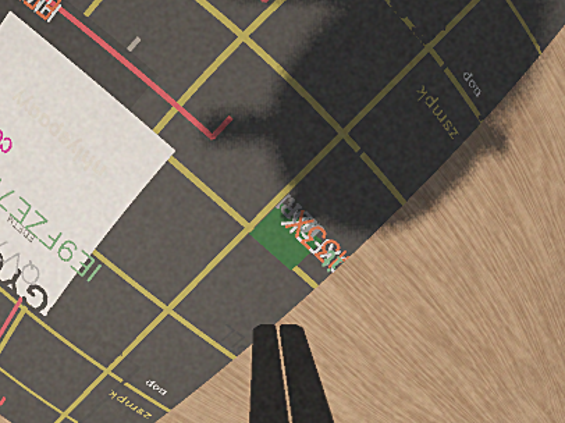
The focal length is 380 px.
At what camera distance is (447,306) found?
0.576ft

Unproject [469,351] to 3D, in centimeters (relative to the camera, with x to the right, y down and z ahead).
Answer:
(10.8, 7.6, 18.8)

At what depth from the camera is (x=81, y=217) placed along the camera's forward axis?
0.453 ft

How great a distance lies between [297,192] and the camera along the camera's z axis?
14.7cm

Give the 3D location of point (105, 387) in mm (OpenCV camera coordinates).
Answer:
(-90, 90, 164)

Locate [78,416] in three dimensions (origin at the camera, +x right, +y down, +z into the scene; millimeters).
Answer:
(-113, 115, 169)

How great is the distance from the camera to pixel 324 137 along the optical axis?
0.465 ft

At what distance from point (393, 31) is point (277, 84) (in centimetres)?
5.1

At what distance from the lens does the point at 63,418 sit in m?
0.168

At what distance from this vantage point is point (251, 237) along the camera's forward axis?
0.150 meters

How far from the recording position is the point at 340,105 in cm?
13.9

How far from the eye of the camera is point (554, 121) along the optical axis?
154mm

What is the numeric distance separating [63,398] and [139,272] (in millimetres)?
98

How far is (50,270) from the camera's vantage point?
0.468ft
